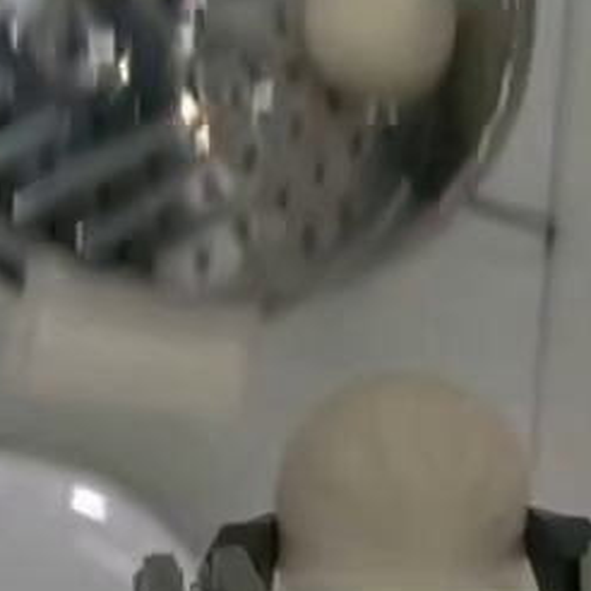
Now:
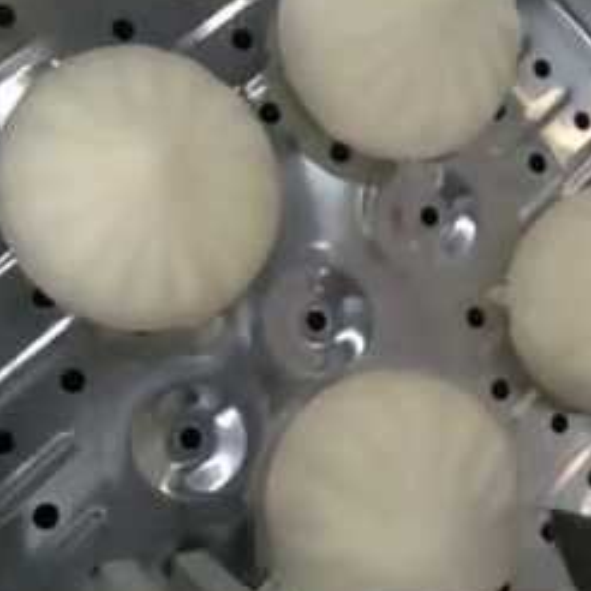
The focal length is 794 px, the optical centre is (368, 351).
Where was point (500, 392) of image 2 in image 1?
[294, 78]
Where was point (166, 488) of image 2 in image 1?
[54, 70]
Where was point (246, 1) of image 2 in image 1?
out of view
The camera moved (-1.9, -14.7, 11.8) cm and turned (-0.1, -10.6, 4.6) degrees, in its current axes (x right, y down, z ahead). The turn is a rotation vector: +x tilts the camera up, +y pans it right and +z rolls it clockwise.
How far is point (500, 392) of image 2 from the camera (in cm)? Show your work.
In image 1: (294, 78)
Lens distortion: small
Without the rotation = (294, 78) rotated by (0.1, 10.6, -4.6) degrees = (419, 78)
Disparity in y = 78 − 392 = -314 px
Pixels from centre = 78 − 351 = -273 px
Depth = (focal length × move down − pixels from centre × move ahead) ÷ disparity = (794 × (-14.7) − (-273) × 11.8) ÷ (-314) = (-11671.8 − (-3221.4)) ÷ (-314) = -8450.4 ÷ (-314) = 26.9 cm
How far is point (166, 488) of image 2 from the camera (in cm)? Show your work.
In image 1: (54, 70)
Lens distortion: small
Without the rotation = (54, 70) rotated by (0.1, 10.6, -4.6) degrees = (194, 103)
Disparity in y = 103 − 488 = -385 px
Pixels from centre = 103 − 351 = -248 px
Depth = (focal length × move down − pixels from centre × move ahead) ÷ disparity = (794 × (-14.7) − (-248) × 11.8) ÷ (-385) = (-11671.8 − (-2926.4)) ÷ (-385) = -8745.4 ÷ (-385) = 22.7 cm
